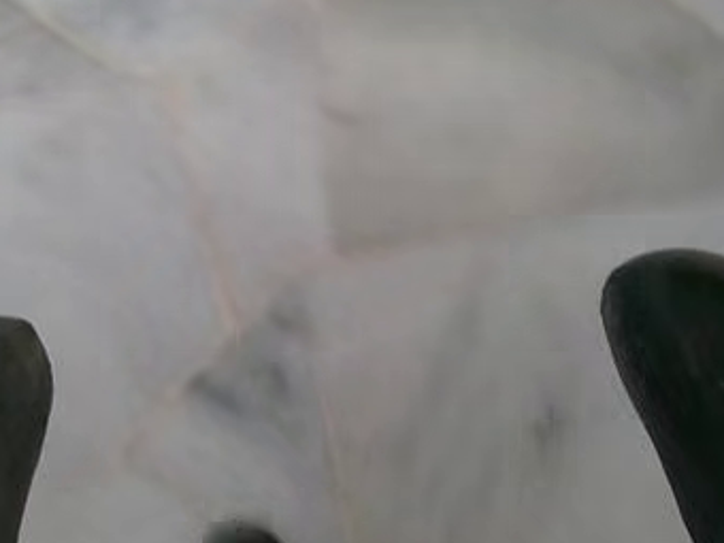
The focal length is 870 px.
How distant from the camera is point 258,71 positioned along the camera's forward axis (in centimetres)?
65.4

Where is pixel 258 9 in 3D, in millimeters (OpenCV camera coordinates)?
(-80, -198, 658)

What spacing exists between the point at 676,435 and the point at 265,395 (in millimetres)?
560

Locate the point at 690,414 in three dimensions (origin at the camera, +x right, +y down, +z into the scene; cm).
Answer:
(3.2, 1.4, 9.1)

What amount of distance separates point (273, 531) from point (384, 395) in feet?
0.429

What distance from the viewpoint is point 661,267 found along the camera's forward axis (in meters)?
0.100

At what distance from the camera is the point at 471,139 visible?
26.13 inches

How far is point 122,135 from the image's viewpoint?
0.643 metres

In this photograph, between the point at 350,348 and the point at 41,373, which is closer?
the point at 41,373

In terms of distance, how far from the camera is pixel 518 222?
0.662m

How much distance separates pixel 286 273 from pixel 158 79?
177 mm

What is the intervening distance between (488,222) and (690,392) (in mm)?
575

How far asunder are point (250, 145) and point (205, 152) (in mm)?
34

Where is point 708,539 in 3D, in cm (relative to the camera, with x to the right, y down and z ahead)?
(3.4, 2.7, 9.1)

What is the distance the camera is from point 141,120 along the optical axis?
2.115 feet

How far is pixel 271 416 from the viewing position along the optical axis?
63.8cm

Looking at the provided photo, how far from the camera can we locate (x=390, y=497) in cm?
64.1

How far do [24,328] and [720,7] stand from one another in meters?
0.695

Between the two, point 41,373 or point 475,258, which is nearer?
point 41,373

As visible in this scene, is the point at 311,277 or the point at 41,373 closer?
the point at 41,373

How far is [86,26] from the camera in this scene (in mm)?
646
